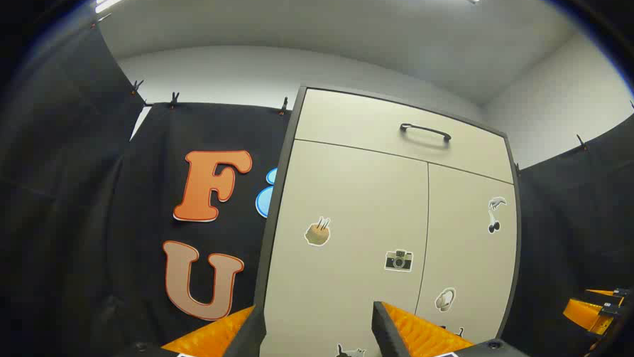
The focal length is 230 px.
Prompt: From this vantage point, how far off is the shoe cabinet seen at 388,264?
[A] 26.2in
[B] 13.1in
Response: [B] 13.1in

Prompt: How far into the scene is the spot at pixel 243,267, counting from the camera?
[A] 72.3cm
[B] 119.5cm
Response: [A] 72.3cm

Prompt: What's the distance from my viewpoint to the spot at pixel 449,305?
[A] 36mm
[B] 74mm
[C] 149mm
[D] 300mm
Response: [D] 300mm

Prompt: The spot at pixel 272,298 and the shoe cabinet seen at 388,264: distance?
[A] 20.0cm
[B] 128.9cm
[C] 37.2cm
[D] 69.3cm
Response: [A] 20.0cm

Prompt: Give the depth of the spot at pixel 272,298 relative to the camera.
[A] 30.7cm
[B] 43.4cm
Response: [A] 30.7cm

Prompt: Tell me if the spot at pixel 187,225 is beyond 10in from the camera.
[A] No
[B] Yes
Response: [B] Yes

